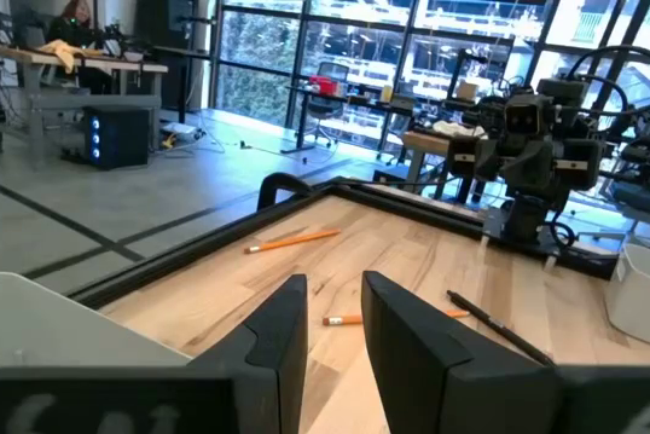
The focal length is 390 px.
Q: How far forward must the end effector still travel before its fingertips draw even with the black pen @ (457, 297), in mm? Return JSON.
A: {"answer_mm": 329}
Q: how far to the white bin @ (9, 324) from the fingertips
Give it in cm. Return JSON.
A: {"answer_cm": 26.8}
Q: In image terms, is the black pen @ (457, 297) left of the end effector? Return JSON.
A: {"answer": false}
